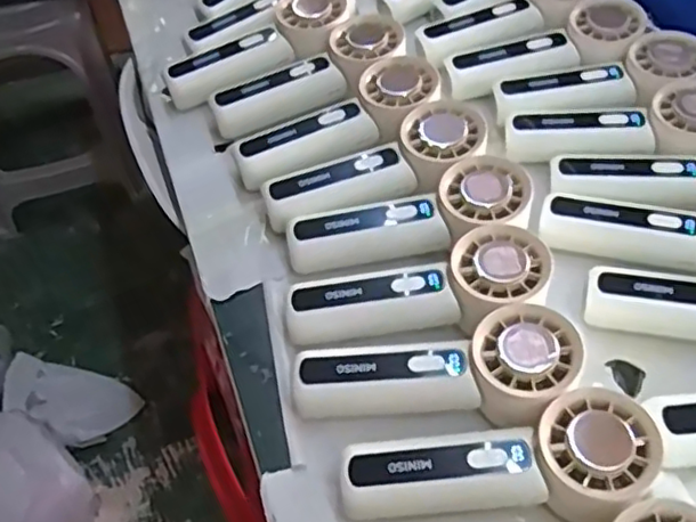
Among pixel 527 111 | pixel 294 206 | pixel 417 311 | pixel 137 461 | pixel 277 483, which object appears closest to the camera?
pixel 277 483

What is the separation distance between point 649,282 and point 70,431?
1.011 m

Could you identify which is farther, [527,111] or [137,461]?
[137,461]

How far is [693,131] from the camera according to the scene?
0.507m

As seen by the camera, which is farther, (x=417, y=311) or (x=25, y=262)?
(x=25, y=262)

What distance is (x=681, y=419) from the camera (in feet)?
1.244

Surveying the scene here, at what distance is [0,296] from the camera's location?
1404mm

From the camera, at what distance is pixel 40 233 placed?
150.9cm

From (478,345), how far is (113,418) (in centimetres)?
95.6

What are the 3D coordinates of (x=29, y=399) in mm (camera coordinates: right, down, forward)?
(-536, 233, 1205)

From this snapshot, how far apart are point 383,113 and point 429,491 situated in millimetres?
272

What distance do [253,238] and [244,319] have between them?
67mm

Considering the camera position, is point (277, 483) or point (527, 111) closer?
point (277, 483)

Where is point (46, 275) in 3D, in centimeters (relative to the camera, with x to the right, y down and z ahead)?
(-60.1, 2.8, 142.8)

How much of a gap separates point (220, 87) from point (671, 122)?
338 mm

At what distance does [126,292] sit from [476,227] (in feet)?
3.533

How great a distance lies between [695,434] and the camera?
14.85 inches

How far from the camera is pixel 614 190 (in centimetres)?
48.8

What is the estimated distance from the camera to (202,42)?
597 millimetres

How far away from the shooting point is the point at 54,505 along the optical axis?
3.288 feet

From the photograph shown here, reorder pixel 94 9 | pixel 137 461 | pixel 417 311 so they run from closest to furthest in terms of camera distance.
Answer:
pixel 417 311
pixel 137 461
pixel 94 9

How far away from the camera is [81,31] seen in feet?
4.427

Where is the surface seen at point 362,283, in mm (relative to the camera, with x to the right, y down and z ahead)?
(9, 13, 434)
